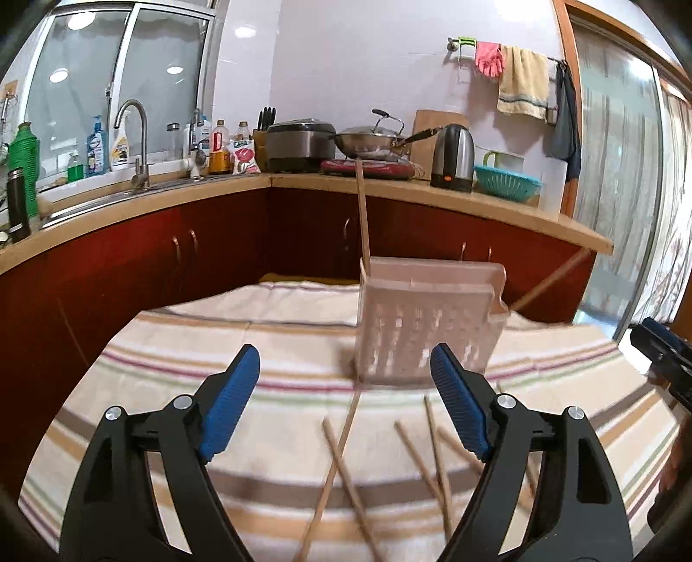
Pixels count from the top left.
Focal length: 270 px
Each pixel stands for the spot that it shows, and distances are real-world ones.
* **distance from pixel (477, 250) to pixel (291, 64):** 154.5cm
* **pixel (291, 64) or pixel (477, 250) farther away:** pixel (291, 64)
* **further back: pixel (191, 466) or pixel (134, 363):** pixel (134, 363)
